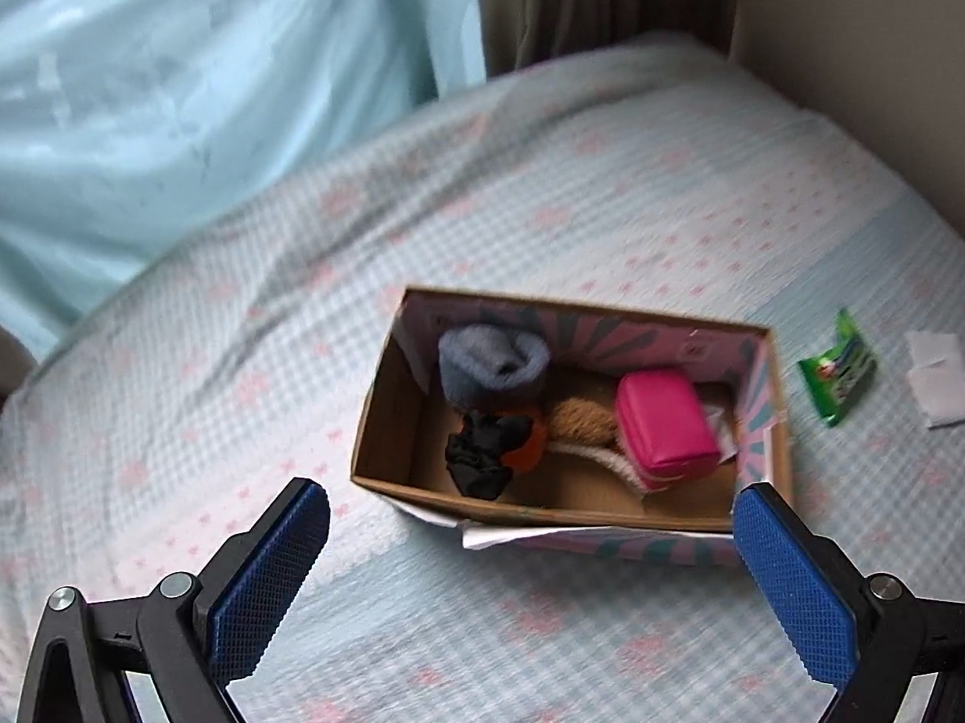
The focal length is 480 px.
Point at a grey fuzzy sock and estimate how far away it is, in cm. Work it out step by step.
Location: (491, 368)
Opposite edges: (439, 368), (548, 365)
Apparent span = √((548 − 439)² + (368 − 365)²) = 109 px
Actual span ≈ 8.9 cm
Depth = focal length × actual span ÷ apparent span = 480 × 8.9 ÷ 109 = 39.2 cm
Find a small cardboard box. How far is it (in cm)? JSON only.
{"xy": [734, 382], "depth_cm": 44.1}
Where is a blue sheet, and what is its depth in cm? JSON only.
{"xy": [200, 33], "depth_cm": 51.6}
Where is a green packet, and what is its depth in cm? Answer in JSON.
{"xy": [838, 375], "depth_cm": 41.2}
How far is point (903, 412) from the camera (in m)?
0.423
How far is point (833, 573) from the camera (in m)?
0.069
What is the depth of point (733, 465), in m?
0.417
